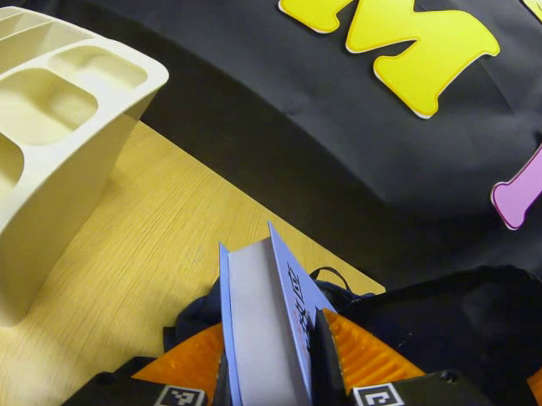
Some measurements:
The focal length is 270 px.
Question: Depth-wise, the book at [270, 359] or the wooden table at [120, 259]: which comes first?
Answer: book

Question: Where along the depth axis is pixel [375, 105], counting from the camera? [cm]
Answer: 38.4

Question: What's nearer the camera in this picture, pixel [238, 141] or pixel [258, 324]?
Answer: pixel [258, 324]

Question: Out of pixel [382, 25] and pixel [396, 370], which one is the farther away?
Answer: pixel [382, 25]

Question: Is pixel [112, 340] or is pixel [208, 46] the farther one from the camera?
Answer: pixel [208, 46]

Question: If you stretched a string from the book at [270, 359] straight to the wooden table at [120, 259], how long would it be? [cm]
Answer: 22.2

